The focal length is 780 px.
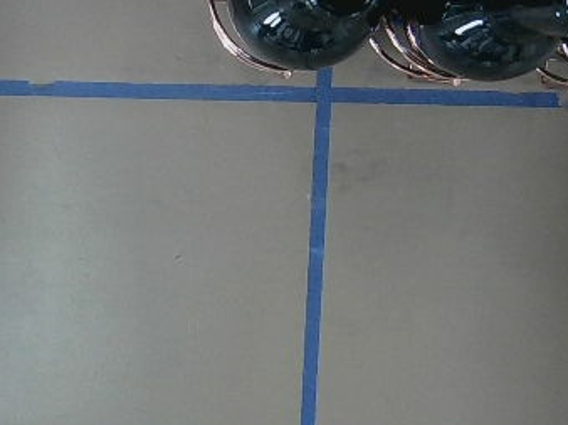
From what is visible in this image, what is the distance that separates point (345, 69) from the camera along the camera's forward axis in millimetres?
498

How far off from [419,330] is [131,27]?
275 millimetres

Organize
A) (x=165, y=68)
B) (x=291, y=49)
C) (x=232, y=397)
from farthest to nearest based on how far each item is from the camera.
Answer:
1. (x=232, y=397)
2. (x=165, y=68)
3. (x=291, y=49)

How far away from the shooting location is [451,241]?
0.52m

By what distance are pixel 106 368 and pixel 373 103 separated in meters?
0.25

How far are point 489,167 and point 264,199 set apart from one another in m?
0.15

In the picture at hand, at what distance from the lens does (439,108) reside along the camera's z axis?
1.663ft

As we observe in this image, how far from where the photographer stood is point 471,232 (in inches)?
20.58

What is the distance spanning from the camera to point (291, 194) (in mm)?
510

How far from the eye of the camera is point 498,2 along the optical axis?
31.3 cm

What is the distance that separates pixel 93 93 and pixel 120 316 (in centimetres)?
14.9

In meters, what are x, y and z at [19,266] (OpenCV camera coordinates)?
(-0.175, 0.036, 0.505)

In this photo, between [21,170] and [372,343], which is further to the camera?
[372,343]

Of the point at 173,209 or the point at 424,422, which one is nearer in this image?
the point at 173,209

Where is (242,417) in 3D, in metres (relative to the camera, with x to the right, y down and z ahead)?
(-0.028, 0.140, 0.534)

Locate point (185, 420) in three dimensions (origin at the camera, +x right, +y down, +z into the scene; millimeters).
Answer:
(-67, 143, 532)

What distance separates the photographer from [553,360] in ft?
1.78

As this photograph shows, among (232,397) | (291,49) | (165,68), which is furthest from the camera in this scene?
(232,397)

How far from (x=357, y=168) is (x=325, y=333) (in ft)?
0.37

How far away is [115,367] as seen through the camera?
522 mm

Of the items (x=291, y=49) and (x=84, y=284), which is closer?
(x=291, y=49)

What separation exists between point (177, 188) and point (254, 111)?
0.233 feet

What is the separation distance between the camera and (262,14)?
12.75 inches
